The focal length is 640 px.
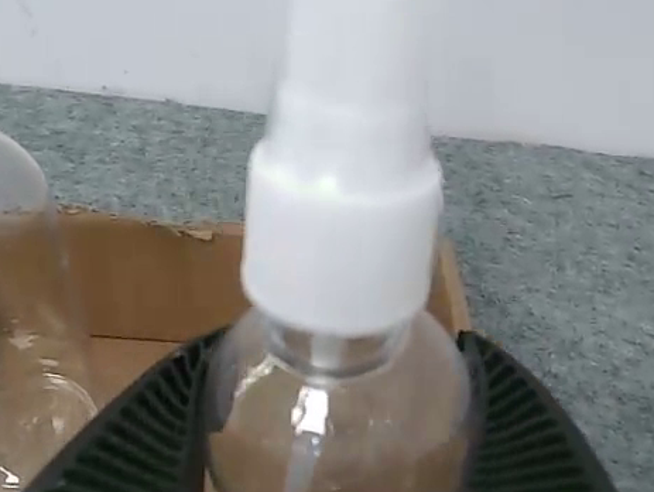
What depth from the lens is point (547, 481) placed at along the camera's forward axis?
0.280 ft

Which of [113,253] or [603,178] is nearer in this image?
[113,253]

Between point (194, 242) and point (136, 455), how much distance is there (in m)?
0.098

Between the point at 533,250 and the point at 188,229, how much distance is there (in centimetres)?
14.5

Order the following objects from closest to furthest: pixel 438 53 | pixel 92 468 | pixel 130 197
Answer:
1. pixel 92 468
2. pixel 130 197
3. pixel 438 53

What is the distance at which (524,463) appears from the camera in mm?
88

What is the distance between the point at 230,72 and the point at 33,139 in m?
0.095

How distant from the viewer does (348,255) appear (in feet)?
0.247

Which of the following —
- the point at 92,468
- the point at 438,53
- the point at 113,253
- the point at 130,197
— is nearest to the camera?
the point at 92,468

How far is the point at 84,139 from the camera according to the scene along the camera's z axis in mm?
289

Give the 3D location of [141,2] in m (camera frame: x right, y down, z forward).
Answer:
(-0.085, -0.112, 0.288)

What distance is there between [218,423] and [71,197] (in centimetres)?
19.2

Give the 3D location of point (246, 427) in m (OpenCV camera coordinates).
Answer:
(-0.011, 0.025, 0.091)

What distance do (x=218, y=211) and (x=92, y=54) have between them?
116mm

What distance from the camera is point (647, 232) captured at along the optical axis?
0.270m

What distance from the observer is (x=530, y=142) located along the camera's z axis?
31.6 cm

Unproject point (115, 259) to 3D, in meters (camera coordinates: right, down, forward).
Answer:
(-0.061, 0.004, 0.184)

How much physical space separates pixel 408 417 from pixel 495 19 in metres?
0.234

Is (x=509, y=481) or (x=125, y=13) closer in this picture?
(x=509, y=481)

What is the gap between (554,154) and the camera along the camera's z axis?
12.16 inches

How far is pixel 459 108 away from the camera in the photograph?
0.308 meters

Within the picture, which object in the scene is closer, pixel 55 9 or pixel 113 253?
pixel 113 253

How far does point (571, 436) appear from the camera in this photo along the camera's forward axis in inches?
3.66
